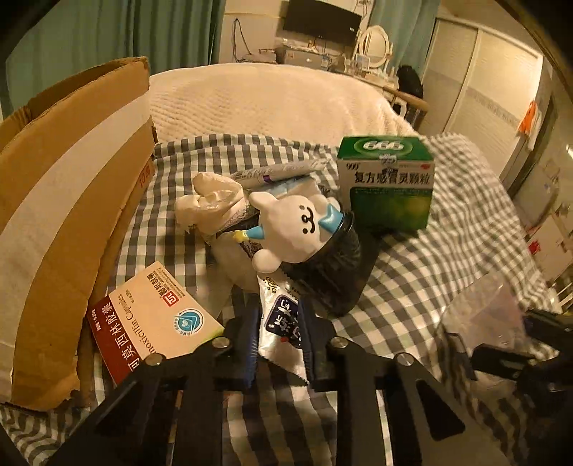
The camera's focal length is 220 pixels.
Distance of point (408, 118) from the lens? Along the camera's viewing axis, point (408, 118) is 1578 mm out.
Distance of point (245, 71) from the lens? Along the camera's viewing axis, point (245, 71) is 348 mm out.
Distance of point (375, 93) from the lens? Along the camera's viewing axis, point (375, 93) is 471 mm out.
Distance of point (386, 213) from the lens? Along the camera's viewing axis, point (386, 213) is 190 mm out.
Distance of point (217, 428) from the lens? Along the camera's viewing axis, point (217, 428) is 41 mm out.
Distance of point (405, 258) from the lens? Along the camera's viewing axis, point (405, 258) is 174 mm out.
